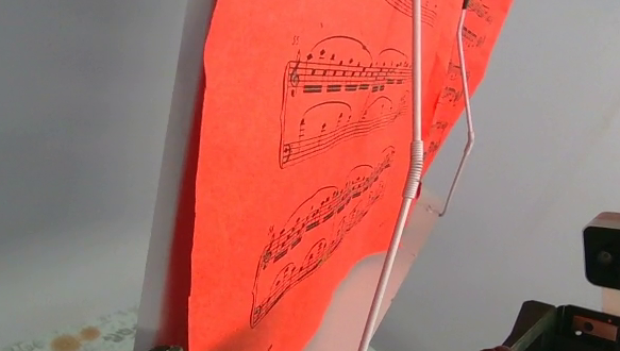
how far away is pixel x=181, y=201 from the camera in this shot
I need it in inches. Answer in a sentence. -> Pixel x=181, y=201 is at a depth of 3.3 inches.
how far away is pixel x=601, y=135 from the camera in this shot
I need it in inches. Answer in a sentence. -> Pixel x=601, y=135 is at a depth of 28.4 inches.
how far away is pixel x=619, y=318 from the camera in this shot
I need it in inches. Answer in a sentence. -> Pixel x=619, y=318 is at a depth of 10.7 inches.
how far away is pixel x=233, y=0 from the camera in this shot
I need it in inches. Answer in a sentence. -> Pixel x=233, y=0 is at a depth of 3.1 inches.
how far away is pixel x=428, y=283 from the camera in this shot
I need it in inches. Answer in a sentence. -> Pixel x=428, y=283 is at a depth of 36.5 inches.
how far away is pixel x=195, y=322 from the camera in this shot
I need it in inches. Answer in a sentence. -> Pixel x=195, y=322 is at a depth of 3.8 inches.
